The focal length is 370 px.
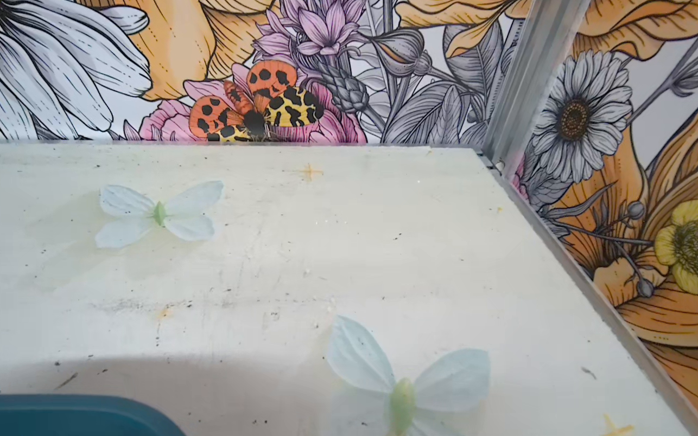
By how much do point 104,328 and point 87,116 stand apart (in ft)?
0.940

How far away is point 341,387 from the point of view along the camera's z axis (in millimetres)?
208

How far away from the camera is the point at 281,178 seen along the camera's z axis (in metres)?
0.367

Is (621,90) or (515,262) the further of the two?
(621,90)

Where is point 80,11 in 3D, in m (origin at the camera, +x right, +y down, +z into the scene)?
(-0.253, -0.179, 0.354)

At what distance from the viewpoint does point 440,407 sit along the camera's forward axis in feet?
0.672

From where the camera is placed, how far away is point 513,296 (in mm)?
279

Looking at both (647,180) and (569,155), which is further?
(569,155)

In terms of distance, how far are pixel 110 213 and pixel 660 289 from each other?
464 millimetres

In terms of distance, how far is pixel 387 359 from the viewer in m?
0.225

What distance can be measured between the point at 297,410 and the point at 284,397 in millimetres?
10

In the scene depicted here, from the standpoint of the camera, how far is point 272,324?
235 mm

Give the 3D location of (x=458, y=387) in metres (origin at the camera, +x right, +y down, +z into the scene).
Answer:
(0.066, 0.097, 0.216)

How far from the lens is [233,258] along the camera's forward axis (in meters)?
0.277

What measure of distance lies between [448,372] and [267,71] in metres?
0.341

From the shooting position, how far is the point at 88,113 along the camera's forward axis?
405 mm

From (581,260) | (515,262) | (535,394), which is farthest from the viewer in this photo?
(581,260)

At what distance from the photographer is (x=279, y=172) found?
1.231 ft

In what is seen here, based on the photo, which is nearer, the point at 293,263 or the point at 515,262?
the point at 293,263

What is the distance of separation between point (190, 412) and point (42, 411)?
0.080 m

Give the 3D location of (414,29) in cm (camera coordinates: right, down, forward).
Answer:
(7.0, -18.8, 41.5)

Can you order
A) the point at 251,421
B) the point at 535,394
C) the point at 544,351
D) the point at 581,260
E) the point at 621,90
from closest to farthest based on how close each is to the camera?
1. the point at 251,421
2. the point at 535,394
3. the point at 544,351
4. the point at 621,90
5. the point at 581,260

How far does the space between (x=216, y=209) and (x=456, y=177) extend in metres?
0.250
